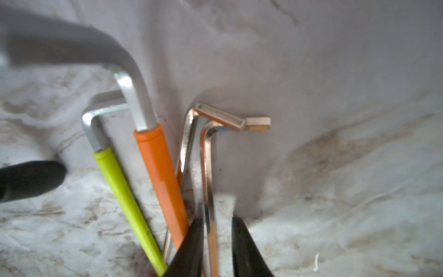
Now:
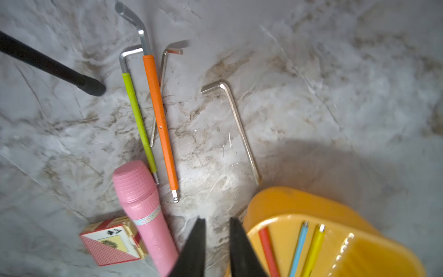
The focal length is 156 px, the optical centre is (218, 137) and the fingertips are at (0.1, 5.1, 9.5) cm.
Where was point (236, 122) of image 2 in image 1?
[338, 240]
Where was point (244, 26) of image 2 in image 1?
out of view
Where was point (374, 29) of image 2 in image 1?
out of view
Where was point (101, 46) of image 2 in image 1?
[38, 90]
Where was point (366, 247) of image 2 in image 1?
out of view
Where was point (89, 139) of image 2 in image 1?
[56, 237]
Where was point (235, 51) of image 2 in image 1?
[377, 114]
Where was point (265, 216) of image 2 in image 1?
out of view
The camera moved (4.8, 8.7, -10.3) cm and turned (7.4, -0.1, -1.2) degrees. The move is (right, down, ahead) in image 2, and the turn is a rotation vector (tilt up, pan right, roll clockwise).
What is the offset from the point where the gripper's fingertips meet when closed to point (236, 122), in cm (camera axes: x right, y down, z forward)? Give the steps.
In image 1: (338, 240)
Lens distortion: small
With the camera's turn undone = (338, 240) rotated by (-7.4, 0.1, 1.2) degrees = (348, 275)
Parallax in y = 275 - 122 = 153 px
Pixels from centre = 275 - 137 = 138 px
Depth = (focal length × move down - pixels from centre × move ahead) / parallax = (156 × 8.7 - 138 × (-10.3)) / 153 = (1357.2 - (-1421.4)) / 153 = 2778.6 / 153 = 18.2 cm
Right of the camera = (x - centre x) × depth / focal length = (236 - 218) × 18.2 / 156 = 2.1 cm
Down from the camera = (y - centre y) × depth / focal length = (122 - 137) × 18.2 / 156 = -1.8 cm
From the fingertips = (right, down, depth) - fingertips = (2.1, -1.8, 18.2) - (0.1, 5.1, 9.5) = (2.0, -6.9, 8.7) cm
If I closed now, would that point be between the fingertips? no
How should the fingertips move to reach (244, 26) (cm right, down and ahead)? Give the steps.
In image 1: out of view, so can't triangulate
Depth by eye ≈ 16.1 cm
Right of the camera ≈ 2.7 cm
Down from the camera ≈ -10.7 cm
From the fingertips = (right, down, depth) - fingertips = (2.7, -10.7, 16.1) - (0.1, 5.1, 9.5) = (2.6, -15.8, 6.6) cm
If I closed now, would that point be between the fingertips? no
